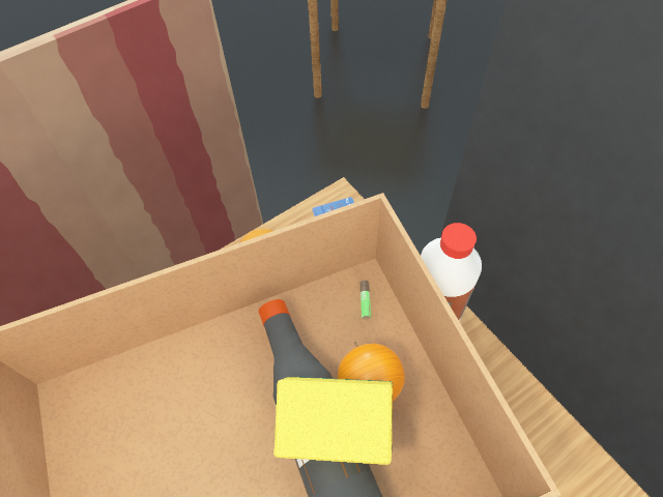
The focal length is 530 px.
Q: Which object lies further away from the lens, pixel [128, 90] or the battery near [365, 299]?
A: pixel [128, 90]
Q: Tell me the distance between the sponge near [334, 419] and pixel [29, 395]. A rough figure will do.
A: around 32 cm
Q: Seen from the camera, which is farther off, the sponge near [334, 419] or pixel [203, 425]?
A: pixel [203, 425]
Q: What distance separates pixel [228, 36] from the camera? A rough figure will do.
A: around 210 cm
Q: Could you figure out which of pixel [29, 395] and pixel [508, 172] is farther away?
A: pixel [508, 172]
